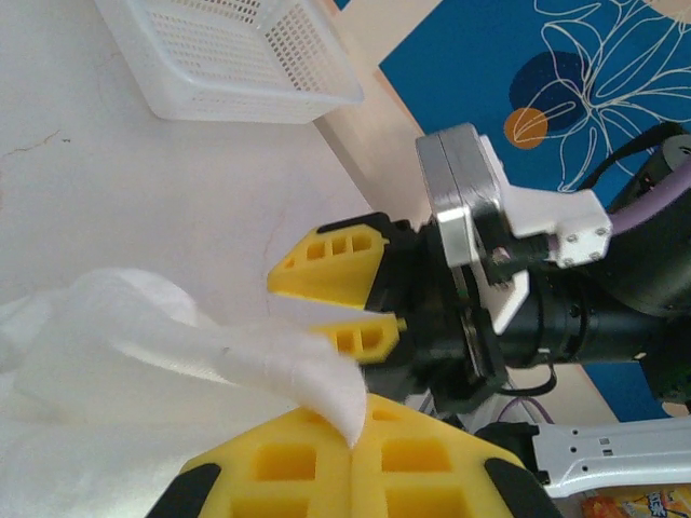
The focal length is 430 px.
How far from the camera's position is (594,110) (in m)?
0.58

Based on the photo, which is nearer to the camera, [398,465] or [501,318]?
[398,465]

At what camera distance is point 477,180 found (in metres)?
0.14

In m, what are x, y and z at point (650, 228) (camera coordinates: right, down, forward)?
(0.122, -0.012, 0.168)

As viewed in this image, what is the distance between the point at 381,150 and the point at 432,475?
0.73m

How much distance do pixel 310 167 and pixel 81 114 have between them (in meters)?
0.31

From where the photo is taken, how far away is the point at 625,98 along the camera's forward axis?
55.9 centimetres

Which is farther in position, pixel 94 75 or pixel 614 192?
pixel 614 192

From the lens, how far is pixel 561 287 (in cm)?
20.9

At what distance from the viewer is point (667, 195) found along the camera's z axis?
156 mm

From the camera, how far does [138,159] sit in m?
0.45

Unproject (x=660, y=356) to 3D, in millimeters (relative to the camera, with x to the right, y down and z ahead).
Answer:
(162, 51, 217)

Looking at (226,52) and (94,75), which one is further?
(226,52)

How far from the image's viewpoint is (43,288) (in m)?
0.34

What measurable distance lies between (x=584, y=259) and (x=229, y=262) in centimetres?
39.0

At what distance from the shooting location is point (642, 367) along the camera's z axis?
0.746ft

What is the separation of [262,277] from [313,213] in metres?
0.16
